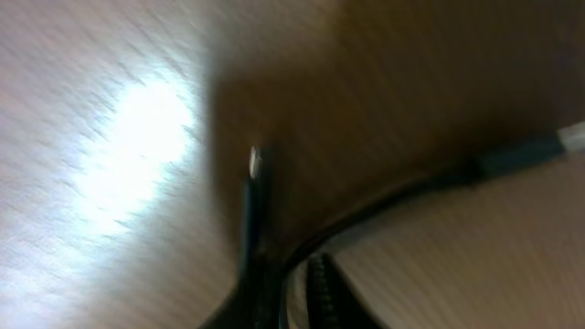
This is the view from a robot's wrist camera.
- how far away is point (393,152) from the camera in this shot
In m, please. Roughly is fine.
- Around 0.09 m.
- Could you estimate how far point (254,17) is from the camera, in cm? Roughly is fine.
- Around 7 cm.
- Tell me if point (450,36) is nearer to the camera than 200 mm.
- Yes.
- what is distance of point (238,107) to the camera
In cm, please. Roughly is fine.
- Around 8 cm.
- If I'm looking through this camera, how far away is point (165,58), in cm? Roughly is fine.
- Around 7 cm.
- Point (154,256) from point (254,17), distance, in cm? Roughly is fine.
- Around 8 cm.
